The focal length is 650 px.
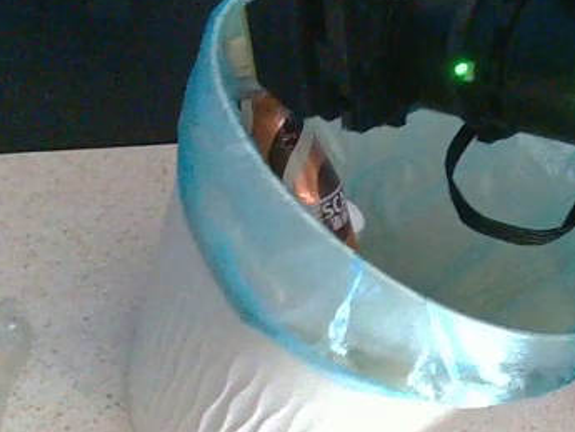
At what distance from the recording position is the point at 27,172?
609 mm

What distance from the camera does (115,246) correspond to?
23.16 inches

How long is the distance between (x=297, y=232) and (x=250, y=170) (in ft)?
0.11

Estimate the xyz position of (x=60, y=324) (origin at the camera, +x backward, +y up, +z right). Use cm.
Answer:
(-51.9, -8.5, -17.5)

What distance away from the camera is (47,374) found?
1.597 ft

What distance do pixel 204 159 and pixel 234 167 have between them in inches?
0.76

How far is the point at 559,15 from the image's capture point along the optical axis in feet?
0.71

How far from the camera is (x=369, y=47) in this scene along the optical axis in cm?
26.2

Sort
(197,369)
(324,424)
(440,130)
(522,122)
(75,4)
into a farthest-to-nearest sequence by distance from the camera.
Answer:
1. (75,4)
2. (440,130)
3. (197,369)
4. (324,424)
5. (522,122)

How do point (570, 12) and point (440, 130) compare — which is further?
point (440, 130)

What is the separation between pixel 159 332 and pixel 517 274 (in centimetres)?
23.8

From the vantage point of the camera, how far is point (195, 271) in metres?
0.33

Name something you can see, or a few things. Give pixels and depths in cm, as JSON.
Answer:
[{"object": "white-capped brown bottle", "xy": [314, 189], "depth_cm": 36.8}, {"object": "bin", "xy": [264, 426], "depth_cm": 34.5}]

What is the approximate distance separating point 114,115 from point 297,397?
16.28 inches

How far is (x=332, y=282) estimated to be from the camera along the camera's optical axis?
251 mm

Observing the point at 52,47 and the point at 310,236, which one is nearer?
the point at 310,236

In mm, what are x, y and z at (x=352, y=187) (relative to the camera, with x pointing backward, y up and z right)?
(-489, 21, 49)

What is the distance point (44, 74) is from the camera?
0.57m
